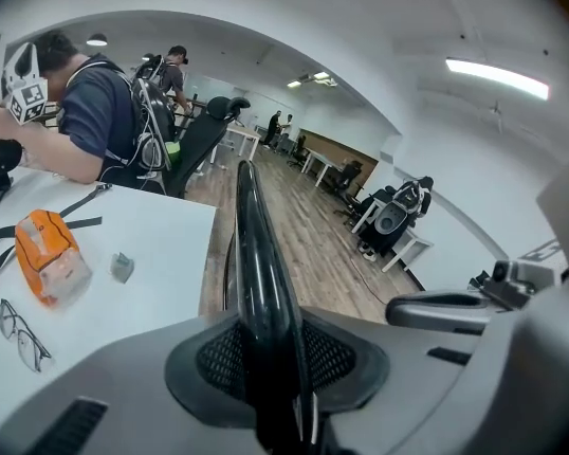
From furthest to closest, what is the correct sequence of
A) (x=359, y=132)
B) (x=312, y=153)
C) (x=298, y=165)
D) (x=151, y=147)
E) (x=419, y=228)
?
(x=298, y=165)
(x=312, y=153)
(x=359, y=132)
(x=419, y=228)
(x=151, y=147)

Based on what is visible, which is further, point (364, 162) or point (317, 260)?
point (364, 162)

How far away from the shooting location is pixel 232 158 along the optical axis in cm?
338.9

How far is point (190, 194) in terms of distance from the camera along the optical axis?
5.608 feet

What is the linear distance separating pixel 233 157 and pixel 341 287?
3.51 metres

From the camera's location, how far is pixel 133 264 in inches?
8.02

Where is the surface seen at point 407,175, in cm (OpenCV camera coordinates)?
(251.4, -105.7, 274.7)

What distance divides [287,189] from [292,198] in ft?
1.14

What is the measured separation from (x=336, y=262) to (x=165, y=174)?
1.89 metres

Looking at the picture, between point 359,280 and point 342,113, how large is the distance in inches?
199.09

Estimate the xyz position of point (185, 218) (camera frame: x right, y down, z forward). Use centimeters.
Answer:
(-23.7, -2.2, 34.0)

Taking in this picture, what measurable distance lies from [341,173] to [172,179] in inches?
158.23

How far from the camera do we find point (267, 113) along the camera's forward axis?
5.07m

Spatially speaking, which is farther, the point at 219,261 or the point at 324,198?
the point at 324,198

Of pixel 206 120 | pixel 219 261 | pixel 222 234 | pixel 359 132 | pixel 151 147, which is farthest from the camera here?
pixel 359 132

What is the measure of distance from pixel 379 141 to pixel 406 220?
2.52 m

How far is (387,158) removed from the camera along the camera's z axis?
3.06 m

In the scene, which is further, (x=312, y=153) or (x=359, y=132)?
(x=312, y=153)

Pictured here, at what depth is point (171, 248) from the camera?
0.874 ft

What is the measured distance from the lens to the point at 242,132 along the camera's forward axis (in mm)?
2537

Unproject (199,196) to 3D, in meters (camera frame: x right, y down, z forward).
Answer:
(-1.027, -0.384, 1.751)

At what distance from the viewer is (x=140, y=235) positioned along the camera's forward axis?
0.25 meters

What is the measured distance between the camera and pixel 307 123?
5335 millimetres
